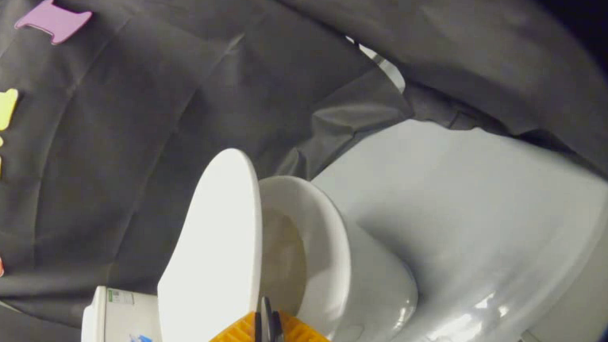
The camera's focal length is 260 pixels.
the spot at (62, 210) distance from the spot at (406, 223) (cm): 117.2
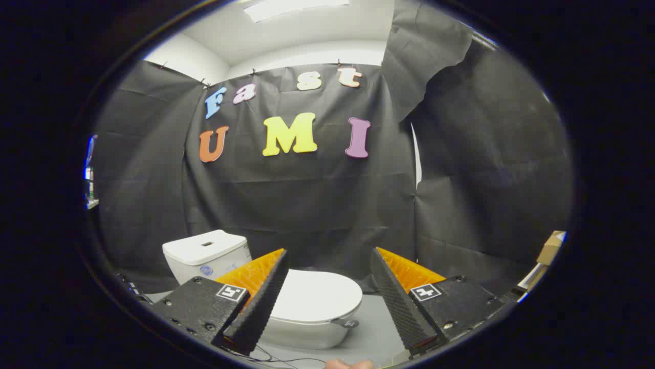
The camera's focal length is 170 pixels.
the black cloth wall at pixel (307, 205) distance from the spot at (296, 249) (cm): 38.0
